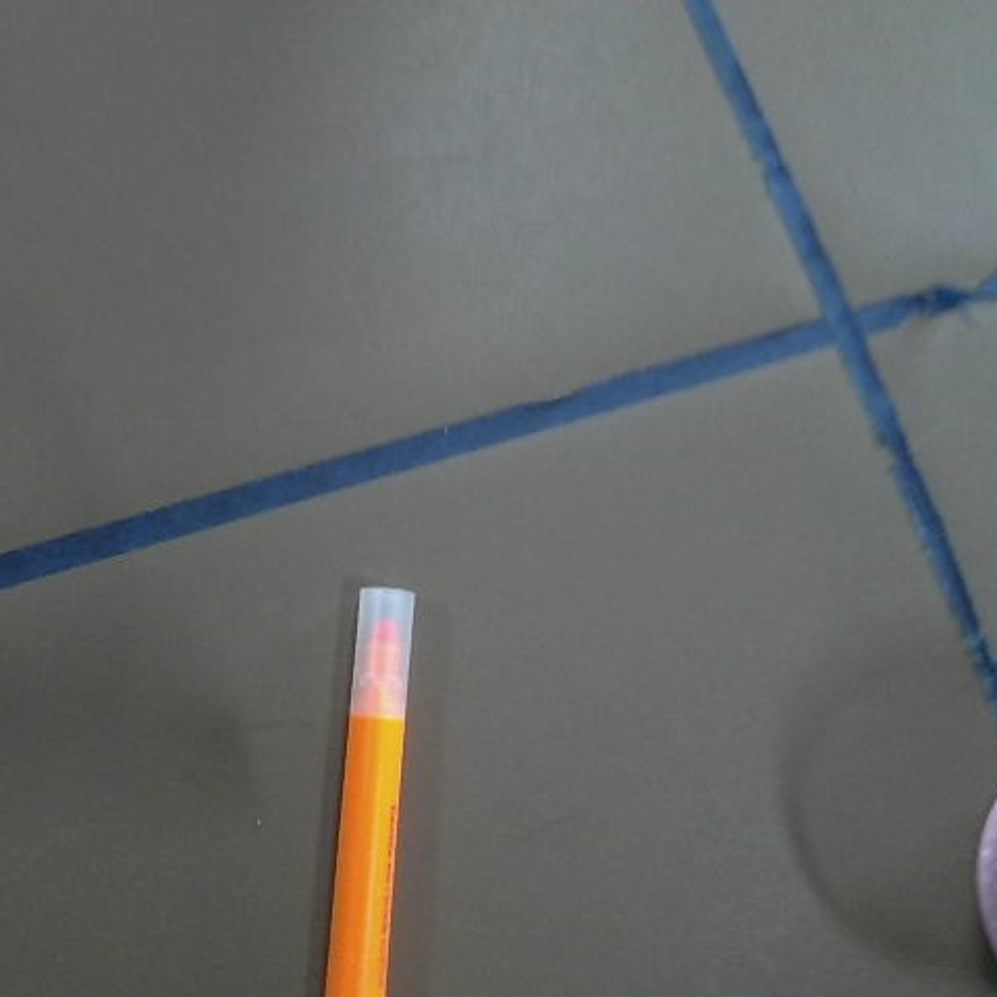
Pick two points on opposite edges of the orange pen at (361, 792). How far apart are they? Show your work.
True size ≈ 1.6 cm
Endpoints: (341, 791), (399, 795)
Size in pixels = √((399 - 341)² + (795 - 791)²) = 58 px
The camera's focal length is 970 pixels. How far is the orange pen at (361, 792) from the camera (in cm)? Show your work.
Depth = focal length · true size / size in pixels = 970 · 1.6 / 58 = 26.8 cm
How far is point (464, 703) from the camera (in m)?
0.276
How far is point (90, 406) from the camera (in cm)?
28.6
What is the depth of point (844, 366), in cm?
30.4
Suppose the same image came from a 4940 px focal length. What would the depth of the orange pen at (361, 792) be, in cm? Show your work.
Depth = focal length · true size / size in pixels = 4940 · 1.6 / 58 = 136.3 cm
